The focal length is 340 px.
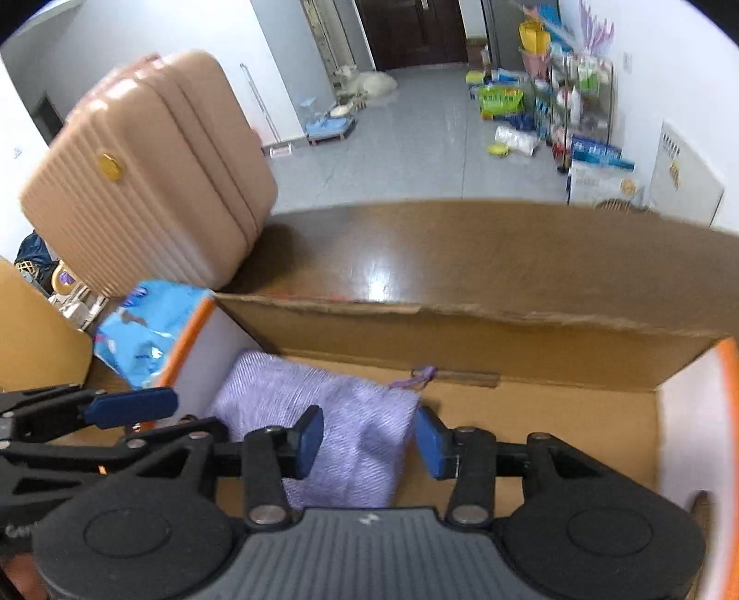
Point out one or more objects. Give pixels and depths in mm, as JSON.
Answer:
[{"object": "brown counter", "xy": [462, 245], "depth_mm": 276}]

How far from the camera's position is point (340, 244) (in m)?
0.314

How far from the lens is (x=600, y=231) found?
24.8cm

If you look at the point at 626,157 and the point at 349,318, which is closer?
the point at 349,318

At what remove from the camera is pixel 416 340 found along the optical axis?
194 millimetres

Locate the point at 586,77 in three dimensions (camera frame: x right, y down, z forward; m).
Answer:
(0.935, -1.109, 0.949)

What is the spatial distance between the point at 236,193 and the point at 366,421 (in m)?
0.243

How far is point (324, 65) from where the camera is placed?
238.4cm

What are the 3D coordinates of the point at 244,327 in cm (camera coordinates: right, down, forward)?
(-9.3, -0.4, 24.1)

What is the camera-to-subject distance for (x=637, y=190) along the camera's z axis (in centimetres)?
93.0

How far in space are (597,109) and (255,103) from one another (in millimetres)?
2280

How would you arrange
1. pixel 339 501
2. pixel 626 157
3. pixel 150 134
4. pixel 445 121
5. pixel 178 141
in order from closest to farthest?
pixel 339 501 → pixel 150 134 → pixel 178 141 → pixel 626 157 → pixel 445 121

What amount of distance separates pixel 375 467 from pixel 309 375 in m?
0.066

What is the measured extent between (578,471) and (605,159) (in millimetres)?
1553

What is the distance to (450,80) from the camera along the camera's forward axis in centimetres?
266.7

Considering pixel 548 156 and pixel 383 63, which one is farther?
pixel 383 63

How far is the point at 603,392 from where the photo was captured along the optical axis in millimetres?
176

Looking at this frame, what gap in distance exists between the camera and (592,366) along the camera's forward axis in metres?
0.167
